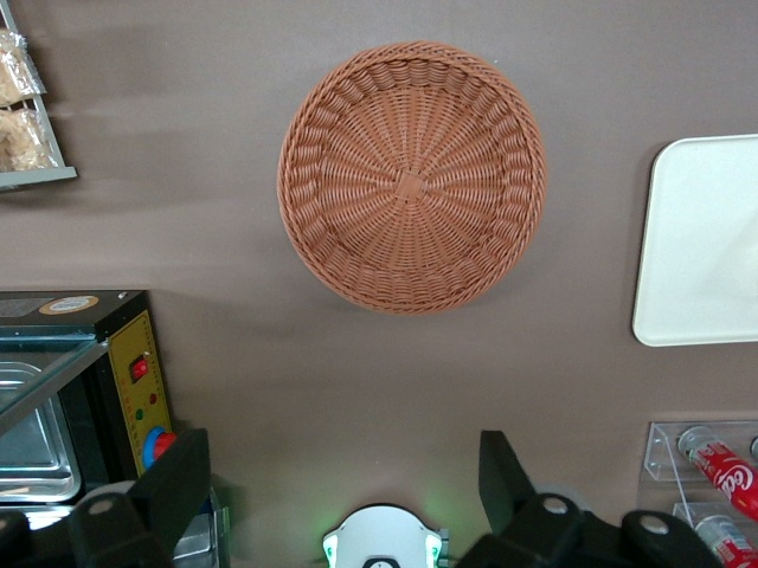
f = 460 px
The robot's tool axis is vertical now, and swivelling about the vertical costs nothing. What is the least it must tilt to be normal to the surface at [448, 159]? Approximately 2 deg.
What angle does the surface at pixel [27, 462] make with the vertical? Approximately 86 deg.
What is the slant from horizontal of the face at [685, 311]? Approximately 1 deg.
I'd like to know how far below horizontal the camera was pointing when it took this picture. Approximately 72 deg.
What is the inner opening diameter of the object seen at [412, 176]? Approximately 27 centimetres.
